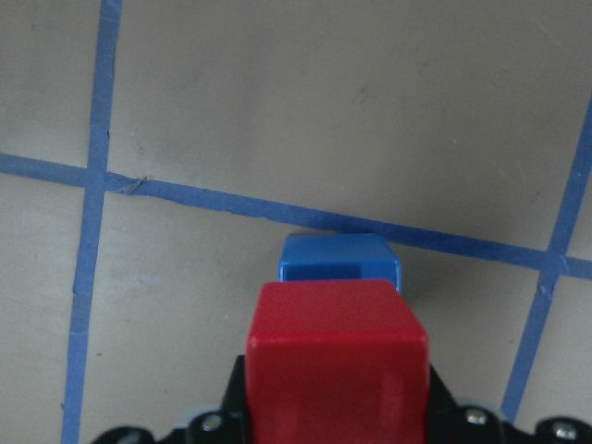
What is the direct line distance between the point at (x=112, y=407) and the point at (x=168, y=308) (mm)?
68mm
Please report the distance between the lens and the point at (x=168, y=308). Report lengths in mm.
227mm
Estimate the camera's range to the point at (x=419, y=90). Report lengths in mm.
206mm
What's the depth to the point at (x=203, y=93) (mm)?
208mm
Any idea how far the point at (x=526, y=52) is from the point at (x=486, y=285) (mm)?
116mm
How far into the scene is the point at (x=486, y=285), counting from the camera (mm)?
222mm
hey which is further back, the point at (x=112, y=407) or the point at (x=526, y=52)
The point at (x=112, y=407)
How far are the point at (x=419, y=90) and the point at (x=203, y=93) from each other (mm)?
104mm
